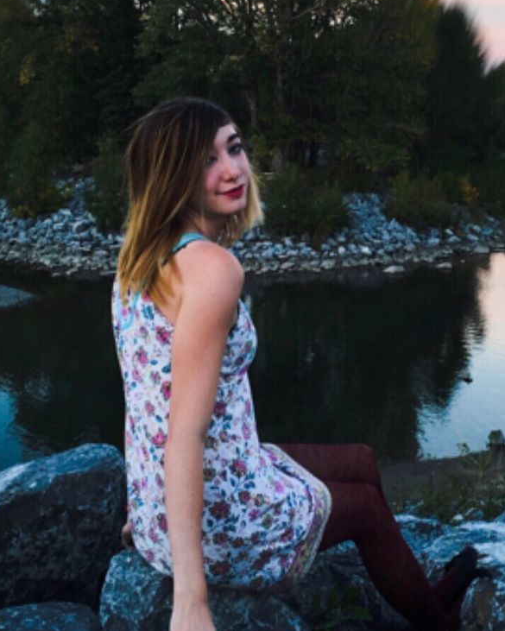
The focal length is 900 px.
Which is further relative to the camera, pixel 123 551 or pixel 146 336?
pixel 123 551

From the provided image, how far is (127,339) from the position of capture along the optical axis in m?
2.11

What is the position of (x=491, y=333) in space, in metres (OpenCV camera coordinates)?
(3.63, 0.28, 13.48)

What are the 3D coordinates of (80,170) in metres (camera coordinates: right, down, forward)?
(-5.43, -4.61, 29.11)

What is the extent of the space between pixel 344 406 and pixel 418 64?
17093mm

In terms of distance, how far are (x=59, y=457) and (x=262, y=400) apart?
7.38 metres

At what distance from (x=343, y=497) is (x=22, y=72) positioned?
28.2 m

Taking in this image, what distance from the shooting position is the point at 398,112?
2543cm

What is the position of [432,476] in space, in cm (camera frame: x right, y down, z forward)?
(147, 131, 729)

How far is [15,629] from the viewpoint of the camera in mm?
2331

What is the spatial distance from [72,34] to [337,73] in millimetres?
8373

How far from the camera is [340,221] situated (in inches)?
851

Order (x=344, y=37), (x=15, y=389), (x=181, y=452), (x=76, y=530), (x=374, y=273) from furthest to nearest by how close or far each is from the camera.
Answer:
1. (x=344, y=37)
2. (x=374, y=273)
3. (x=15, y=389)
4. (x=76, y=530)
5. (x=181, y=452)

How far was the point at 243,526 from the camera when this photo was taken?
2099 millimetres

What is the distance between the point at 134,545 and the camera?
2.43 metres

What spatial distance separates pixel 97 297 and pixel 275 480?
14511 millimetres

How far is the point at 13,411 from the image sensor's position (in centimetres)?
986

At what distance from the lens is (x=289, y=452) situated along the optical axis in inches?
97.0

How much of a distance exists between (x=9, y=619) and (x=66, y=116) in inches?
1074

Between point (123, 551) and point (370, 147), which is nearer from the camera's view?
point (123, 551)

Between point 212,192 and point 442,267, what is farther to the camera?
point 442,267

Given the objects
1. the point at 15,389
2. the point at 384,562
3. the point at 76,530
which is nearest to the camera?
the point at 384,562

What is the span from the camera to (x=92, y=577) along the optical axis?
2910 mm
